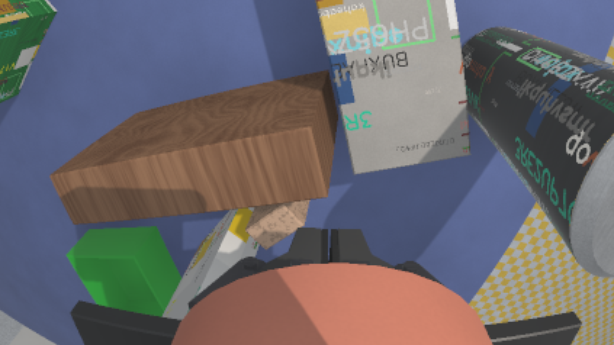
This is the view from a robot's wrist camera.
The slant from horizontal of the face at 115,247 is 90 degrees.
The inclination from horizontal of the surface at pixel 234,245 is 90 degrees.
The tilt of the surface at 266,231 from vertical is 90 degrees.
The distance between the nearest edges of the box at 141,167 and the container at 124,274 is 61 millimetres.
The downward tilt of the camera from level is 61 degrees.
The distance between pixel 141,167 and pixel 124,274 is 201 millimetres.
